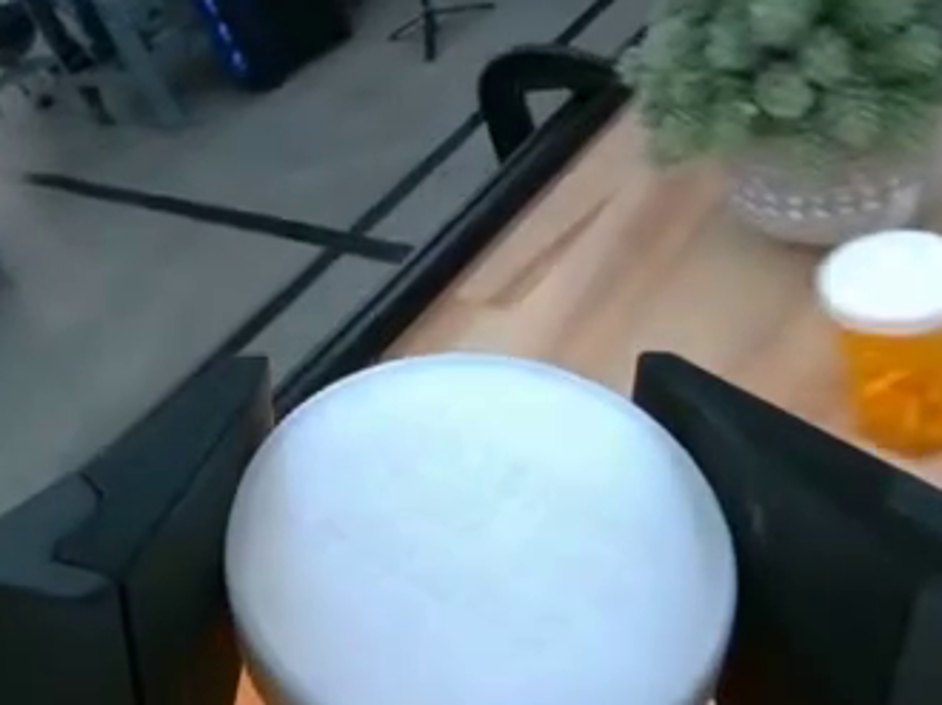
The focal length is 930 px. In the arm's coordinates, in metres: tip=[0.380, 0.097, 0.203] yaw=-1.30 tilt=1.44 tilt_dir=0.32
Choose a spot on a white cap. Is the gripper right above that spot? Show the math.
White cap: pixel (478, 546)
Going straight down, the gripper lands: below the image
Error right in the image ≈ 0.001 m
Error up in the image ≈ -0.029 m, ignoring height (the point only appears above the landing spot because of the viewpoint)
Image right, in the arm's axes = (cos(yaw), sin(yaw)) = (cos(-1.30), sin(-1.30)) = (0.267, -0.964)
Image up, in the arm's axes = (-sin(yaw), cos(yaw)) = (0.964, 0.267)
Move = error right × image right + error up × image up = 0.001 × (0.267, -0.964) + (-0.029) × (0.964, 0.267) = (-0.028, -0.009) m
Target = tip + move = (0.380, 0.097) + (-0.028, -0.009) = (0.352, 0.088) m
Distance to move = √((-0.028)² + (-0.009)²) = 0.029 m
Lined up (within 0.02 m)? 0.029 ≥ 0.02, so no
